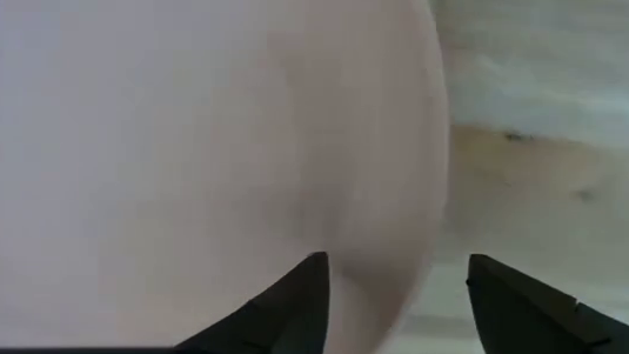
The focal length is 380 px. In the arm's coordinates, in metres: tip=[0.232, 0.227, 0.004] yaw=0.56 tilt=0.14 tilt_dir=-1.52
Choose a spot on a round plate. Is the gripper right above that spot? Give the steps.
Round plate: pixel (215, 138)
Spot straight below the gripper: (401, 249)
Error right in the picture: about -0.056 m
Error up in the picture: about 0.033 m
Picture right, in the arm's axes = (cos(yaw), sin(yaw)) = (cos(0.56), sin(0.56)) = (0.847, 0.531)
Picture up, in the arm's axes = (-sin(yaw), cos(yaw)) = (-0.531, 0.847)
Move = error right * picture right + error up * picture up = -0.056 * (0.847, 0.531) + 0.033 * (-0.531, 0.847) = (-0.065, -0.002) m
Goal = tip + move = (0.232, 0.227) + (-0.065, -0.002) = (0.167, 0.225) m
Distance to move = sqrt((-0.065)^2 + (-0.002)^2) = 0.065 m
Lined up (within 0.02 m)? 0.065 >= 0.02, so no
